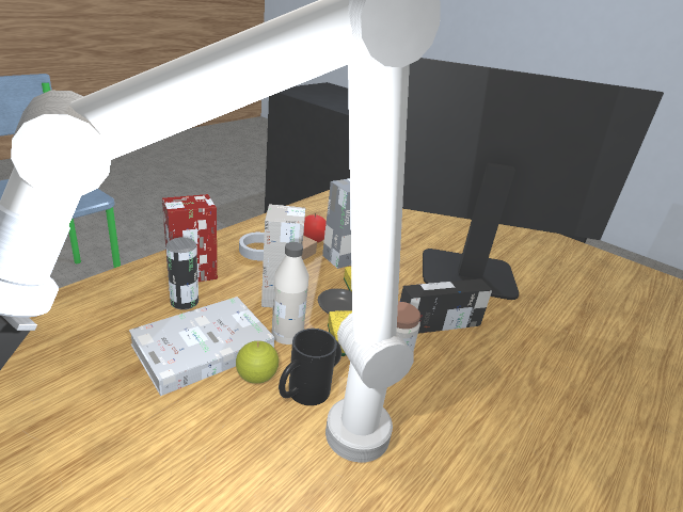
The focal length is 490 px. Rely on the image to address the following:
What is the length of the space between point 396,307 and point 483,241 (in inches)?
22.66

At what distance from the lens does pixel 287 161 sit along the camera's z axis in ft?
7.311

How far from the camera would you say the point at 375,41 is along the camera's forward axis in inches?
15.46

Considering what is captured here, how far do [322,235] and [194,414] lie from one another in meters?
0.574

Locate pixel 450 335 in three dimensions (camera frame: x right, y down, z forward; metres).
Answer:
(0.216, 0.157, 0.964)

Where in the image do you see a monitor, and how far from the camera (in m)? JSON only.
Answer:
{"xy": [515, 157], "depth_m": 1.023}

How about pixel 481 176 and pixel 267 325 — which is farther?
pixel 481 176

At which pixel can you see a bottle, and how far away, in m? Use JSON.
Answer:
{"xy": [289, 294], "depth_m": 0.831}

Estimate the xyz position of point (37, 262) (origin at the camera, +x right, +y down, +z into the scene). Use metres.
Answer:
(-0.267, 0.006, 0.430)

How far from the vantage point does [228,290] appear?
3.308 feet

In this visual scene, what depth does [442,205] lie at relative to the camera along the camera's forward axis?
43.16 inches

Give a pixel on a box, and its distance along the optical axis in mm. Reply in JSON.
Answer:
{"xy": [195, 226], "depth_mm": 956}

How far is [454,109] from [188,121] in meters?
0.697

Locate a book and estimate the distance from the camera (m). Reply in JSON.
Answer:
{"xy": [196, 344], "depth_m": 0.813}

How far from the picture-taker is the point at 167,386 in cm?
75.0

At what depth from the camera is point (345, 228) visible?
108.2 centimetres

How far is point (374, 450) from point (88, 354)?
1.620ft

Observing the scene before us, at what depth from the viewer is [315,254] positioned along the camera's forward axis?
3.860 ft

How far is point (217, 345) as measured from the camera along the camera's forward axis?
817mm

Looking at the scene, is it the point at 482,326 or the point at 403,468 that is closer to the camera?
the point at 403,468

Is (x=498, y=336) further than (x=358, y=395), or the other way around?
(x=498, y=336)
